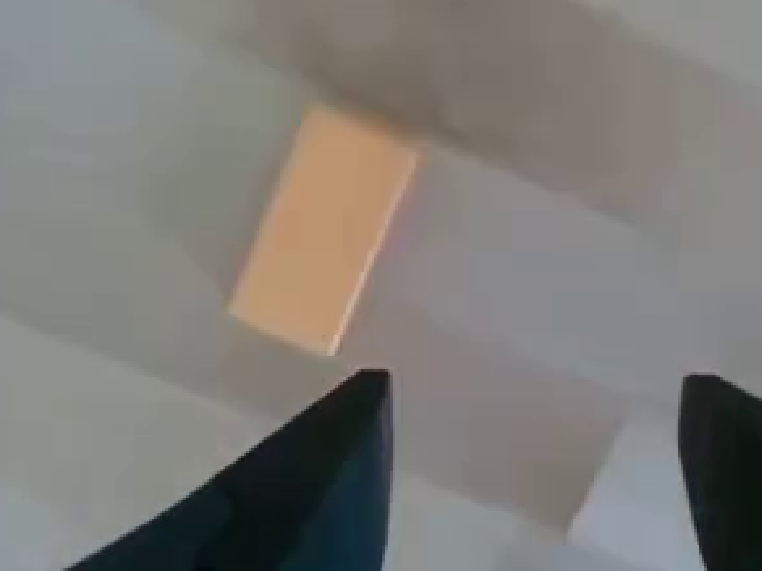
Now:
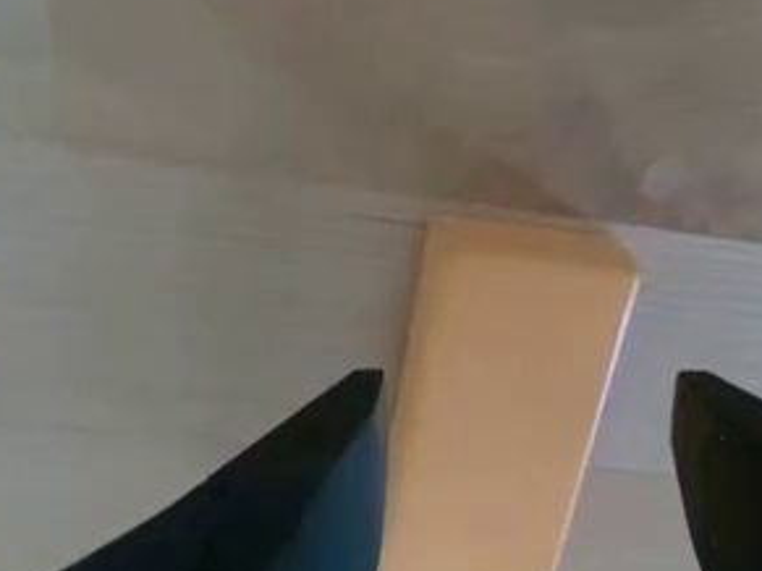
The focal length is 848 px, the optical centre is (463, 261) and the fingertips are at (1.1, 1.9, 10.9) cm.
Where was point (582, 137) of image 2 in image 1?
[407, 74]
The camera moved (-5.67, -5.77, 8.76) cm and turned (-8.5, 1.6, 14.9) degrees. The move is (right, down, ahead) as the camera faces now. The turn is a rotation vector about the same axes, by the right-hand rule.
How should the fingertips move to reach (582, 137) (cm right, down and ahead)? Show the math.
Match in image 1: (407, 74)
Lens distortion: small
Without the rotation = (407, 74) rotated by (8.5, -1.6, -14.9) degrees = (315, -37)
Parallax in x = 315 − 582 = -267 px
Pixels from centre = 315 − 463 = -148 px
Depth = (focal length × move right − pixels from centre × move ahead) ÷ parallax = (848 × (-5.67) − (-148) × 8.76) ÷ (-267) = (-4808.16 − (-1296.48)) ÷ (-267) = -3511.68 ÷ (-267) = 13.2 cm
Right of the camera = (x − centre x) × depth ÷ focal length = (582 − 463) × 13.2 ÷ 848 = 1.9 cm
Down from the camera = (y − centre y) × depth ÷ focal length = (137 − 261) × 13.2 ÷ 848 = -1.9 cm
From the fingertips = (right, down, depth) − fingertips = (1.9, -1.9, 13.2) − (1.1, 1.9, 10.9) = (0.8, -3.8, 2.3) cm
Would closing now pinch that exact spot? no
